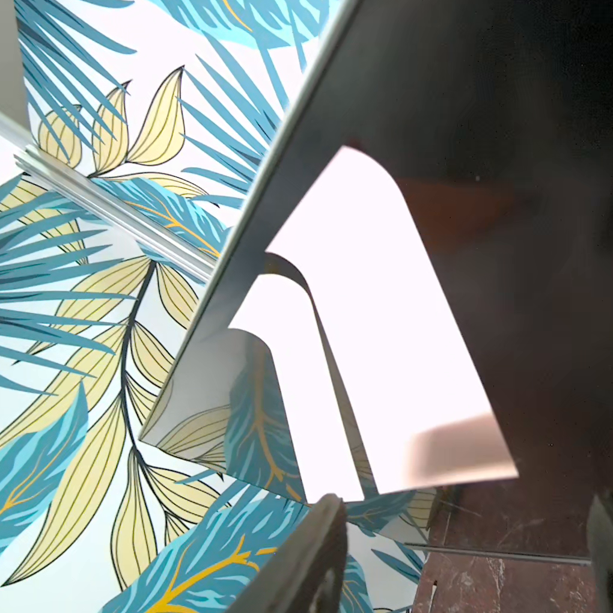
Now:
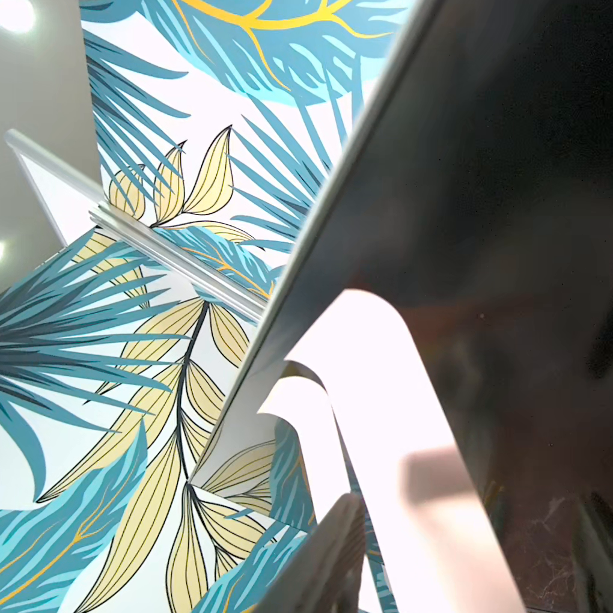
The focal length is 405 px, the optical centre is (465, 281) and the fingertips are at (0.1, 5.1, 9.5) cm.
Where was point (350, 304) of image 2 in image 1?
[345, 169]
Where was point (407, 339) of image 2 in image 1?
[405, 213]
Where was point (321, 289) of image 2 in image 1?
[313, 155]
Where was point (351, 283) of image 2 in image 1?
[348, 141]
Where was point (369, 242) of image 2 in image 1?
[373, 94]
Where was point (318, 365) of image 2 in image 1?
[303, 259]
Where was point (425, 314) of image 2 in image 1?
[421, 192]
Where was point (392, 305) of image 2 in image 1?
[388, 173]
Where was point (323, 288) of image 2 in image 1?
[316, 152]
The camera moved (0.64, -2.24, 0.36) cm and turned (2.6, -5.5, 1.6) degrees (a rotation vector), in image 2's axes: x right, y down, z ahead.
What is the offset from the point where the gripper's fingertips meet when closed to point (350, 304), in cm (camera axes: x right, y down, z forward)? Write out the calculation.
Match in image 1: (345, 169)
Lens distortion: small, but non-square pixels can throw off triangulation
Depth by eye ≈ 9.1 cm
Right of the camera = (x - centre x) × depth / focal length = (350 - 465) × 9.1 / 405 = -2.6 cm
Down from the camera = (y - centre y) × depth / focal length = (304 - 281) × 9.1 / 405 = 0.5 cm
Offset = (right, down, depth) - fingertips = (-2.6, 0.5, 9.1) - (0.1, 5.1, 9.5) = (-2.7, -4.6, -0.4) cm
Would the fingertips close on that exact spot? no
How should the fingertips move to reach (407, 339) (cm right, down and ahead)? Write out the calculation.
Match in image 1: (405, 213)
Lens distortion: small, but non-square pixels can throw off triangulation
Depth by eye ≈ 9.4 cm
Right of the camera = (x - centre x) × depth / focal length = (407 - 465) × 9.4 / 405 = -1.3 cm
Down from the camera = (y - centre y) × depth / focal length = (339 - 281) × 9.4 / 405 = 1.3 cm
Offset = (right, down, depth) - fingertips = (-1.3, 1.3, 9.4) - (0.1, 5.1, 9.5) = (-1.4, -3.8, -0.1) cm
Would the fingertips close on that exact spot? no
